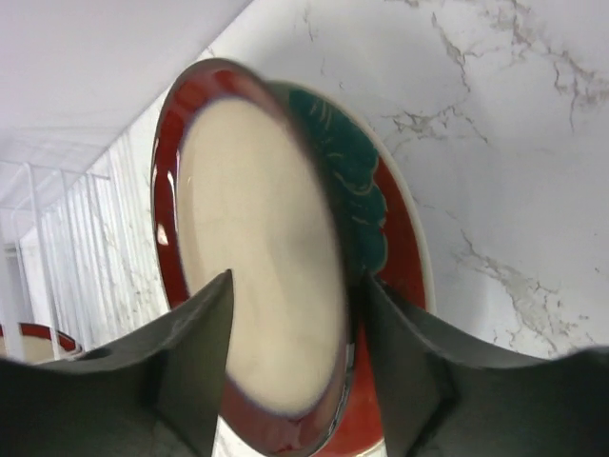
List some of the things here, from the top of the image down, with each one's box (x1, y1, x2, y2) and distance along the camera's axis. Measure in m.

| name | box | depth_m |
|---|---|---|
| brown bowl | [151, 59, 357, 455] | 0.191 |
| white wire dish rack | [0, 134, 168, 360] | 0.526 |
| brown bowl | [0, 323, 83, 364] | 0.408 |

